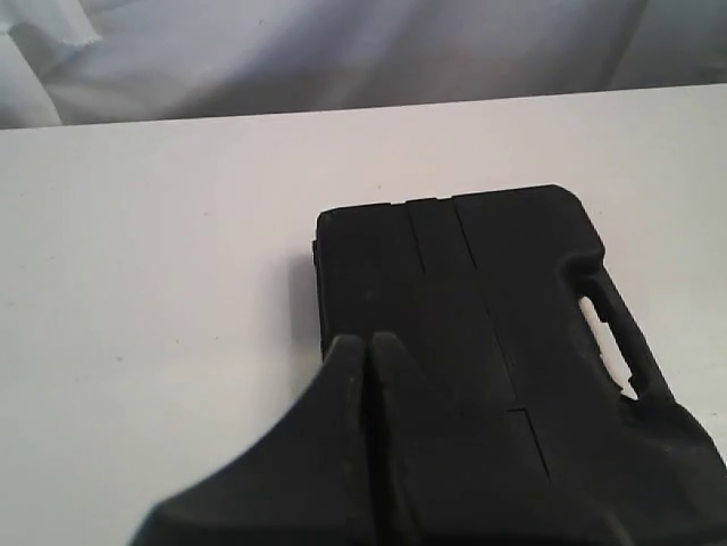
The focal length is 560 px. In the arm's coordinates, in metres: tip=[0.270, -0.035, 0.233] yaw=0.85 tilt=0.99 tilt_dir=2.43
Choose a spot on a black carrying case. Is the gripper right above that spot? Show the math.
Black carrying case: pixel (489, 296)
Where the gripper would land: below the picture
Gap right in the picture ≈ 0.087 m
Gap up in the picture ≈ 0.159 m
Picture right, in the arm's axes = (cos(yaw), sin(yaw)) = (cos(0.85), sin(0.85)) = (0.660, 0.751)
Picture up, in the arm's axes = (-sin(yaw), cos(yaw)) = (-0.751, 0.660)
Move = gap right × picture right + gap up × picture up = 0.087 × (0.660, 0.751) + 0.159 × (-0.751, 0.660) = (-0.062, 0.170) m
Goal = tip + move = (0.270, -0.035) + (-0.062, 0.170) = (0.208, 0.135) m
Length of the move = √((-0.062)² + 0.170²) = 0.181 m
Lined up (within 0.02 m)? 0.181 ≥ 0.02, so no
